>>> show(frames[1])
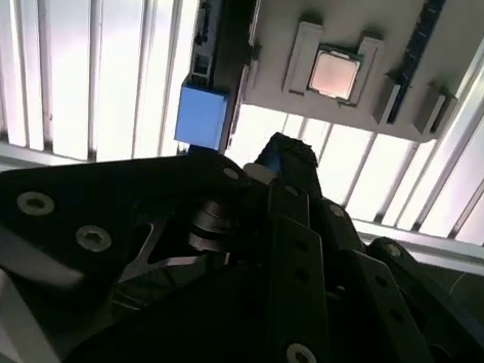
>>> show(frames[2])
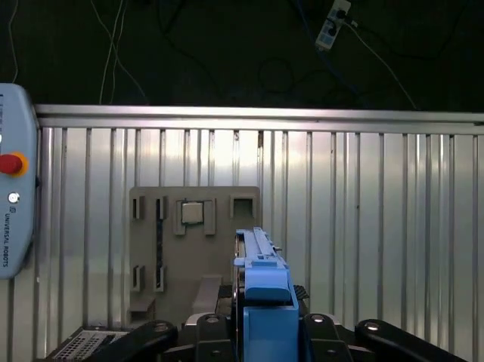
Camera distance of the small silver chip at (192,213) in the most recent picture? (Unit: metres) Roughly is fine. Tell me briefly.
Its depth is about 0.47 meters.
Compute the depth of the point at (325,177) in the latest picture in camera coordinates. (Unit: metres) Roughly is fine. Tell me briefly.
The camera is 0.49 meters from the point at (325,177) in the latest picture.
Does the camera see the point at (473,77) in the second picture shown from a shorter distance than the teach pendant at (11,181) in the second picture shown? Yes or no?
No
